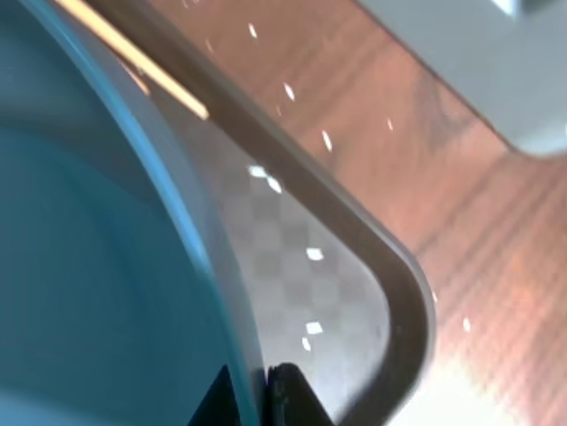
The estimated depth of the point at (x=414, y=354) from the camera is 24 cm.
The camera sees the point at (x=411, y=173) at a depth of 25 cm.
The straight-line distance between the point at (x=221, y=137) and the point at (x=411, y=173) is 9 cm.
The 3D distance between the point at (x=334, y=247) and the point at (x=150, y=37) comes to 12 cm.
